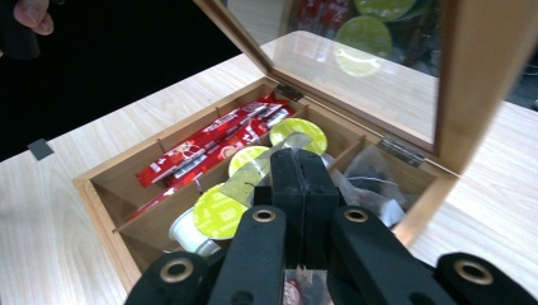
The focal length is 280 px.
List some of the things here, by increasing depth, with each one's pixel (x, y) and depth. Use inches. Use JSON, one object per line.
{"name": "red stick packet", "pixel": [203, 140], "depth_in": 10.2}
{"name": "black square piece", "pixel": [39, 149], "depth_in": 15.2}

